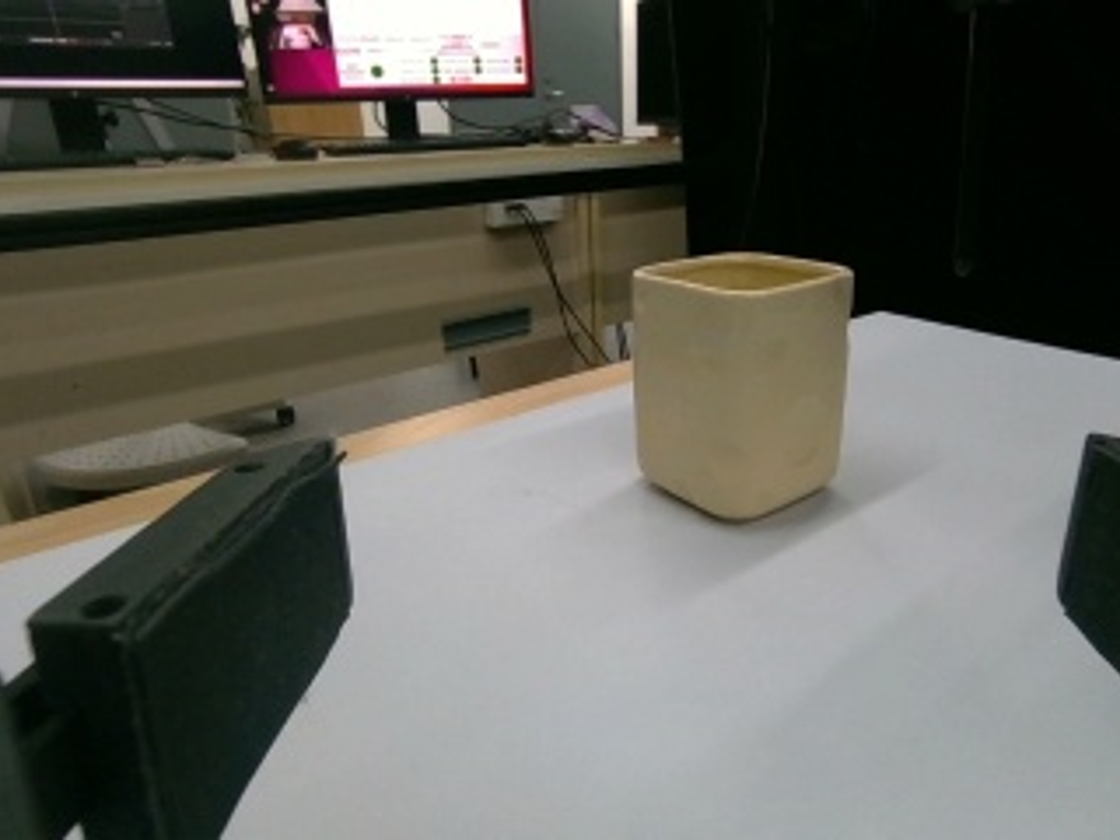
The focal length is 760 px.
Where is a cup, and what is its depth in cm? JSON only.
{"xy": [740, 316], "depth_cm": 30.9}
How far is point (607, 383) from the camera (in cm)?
60.0
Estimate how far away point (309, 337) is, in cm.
141.3
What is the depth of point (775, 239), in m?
1.419
